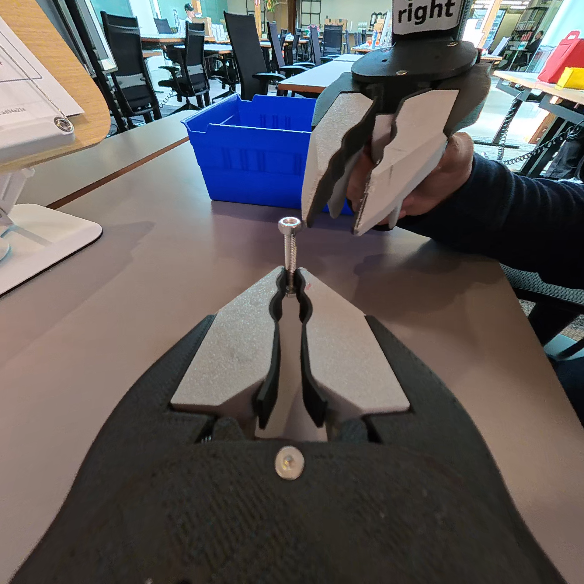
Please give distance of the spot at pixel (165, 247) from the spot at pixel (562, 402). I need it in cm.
Roughly 38.9 centimeters

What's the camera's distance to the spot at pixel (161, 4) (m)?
Roughly 4.898 meters

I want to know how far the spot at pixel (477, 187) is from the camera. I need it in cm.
Roughly 22.1 centimeters

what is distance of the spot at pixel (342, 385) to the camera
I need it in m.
Roughly 0.069 meters

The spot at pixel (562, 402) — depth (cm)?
Roughly 17.9 centimeters

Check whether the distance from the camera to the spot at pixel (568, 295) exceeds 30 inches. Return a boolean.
False

